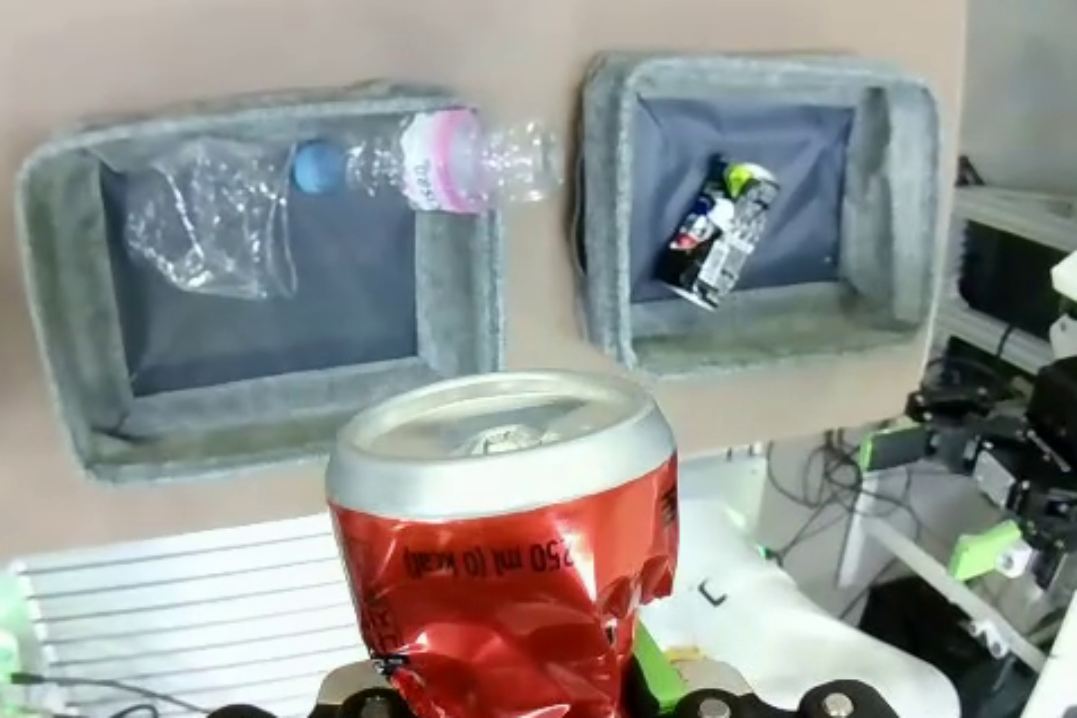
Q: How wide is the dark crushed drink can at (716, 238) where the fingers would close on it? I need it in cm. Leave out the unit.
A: 5.6
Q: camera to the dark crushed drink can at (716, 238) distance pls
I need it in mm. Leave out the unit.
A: 583
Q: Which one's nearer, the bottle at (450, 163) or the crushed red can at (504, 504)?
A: crushed red can
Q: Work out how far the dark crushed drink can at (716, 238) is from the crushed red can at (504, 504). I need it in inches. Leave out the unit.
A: 20.8
